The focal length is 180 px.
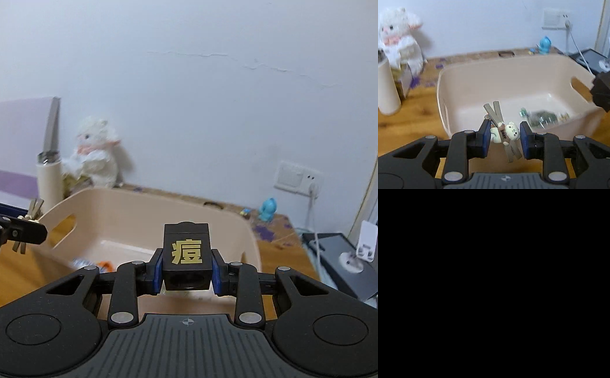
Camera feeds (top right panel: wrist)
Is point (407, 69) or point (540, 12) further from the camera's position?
point (540, 12)

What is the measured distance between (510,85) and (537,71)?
0.073 m

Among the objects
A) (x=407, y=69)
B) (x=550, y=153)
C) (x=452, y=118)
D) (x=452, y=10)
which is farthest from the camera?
(x=452, y=10)

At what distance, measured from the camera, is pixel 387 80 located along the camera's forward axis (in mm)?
348

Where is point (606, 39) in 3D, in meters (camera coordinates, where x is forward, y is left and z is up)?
(0.831, -0.637, 0.306)

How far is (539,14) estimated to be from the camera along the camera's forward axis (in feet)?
2.193

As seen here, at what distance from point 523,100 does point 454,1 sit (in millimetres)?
409

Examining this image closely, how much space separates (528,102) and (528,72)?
0.247ft

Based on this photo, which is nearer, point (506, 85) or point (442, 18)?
point (506, 85)

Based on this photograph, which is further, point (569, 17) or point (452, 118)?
point (569, 17)

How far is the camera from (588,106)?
1.125 ft

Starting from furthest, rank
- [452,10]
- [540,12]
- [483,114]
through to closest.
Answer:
[540,12] > [452,10] > [483,114]

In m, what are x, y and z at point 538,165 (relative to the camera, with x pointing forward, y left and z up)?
(0.291, -0.077, -0.127)

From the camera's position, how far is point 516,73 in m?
0.400

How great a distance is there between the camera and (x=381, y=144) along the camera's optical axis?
12.34 inches

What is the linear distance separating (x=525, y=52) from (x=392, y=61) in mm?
499

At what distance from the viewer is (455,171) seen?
66mm

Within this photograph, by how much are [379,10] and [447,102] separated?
17.27 inches

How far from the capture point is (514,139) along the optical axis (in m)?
0.133

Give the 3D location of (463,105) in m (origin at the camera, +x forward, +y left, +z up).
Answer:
(0.400, 0.069, -0.025)

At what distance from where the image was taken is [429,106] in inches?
16.51

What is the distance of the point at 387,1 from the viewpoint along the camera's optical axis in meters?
0.460

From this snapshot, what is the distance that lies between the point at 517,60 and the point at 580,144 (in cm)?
31.6
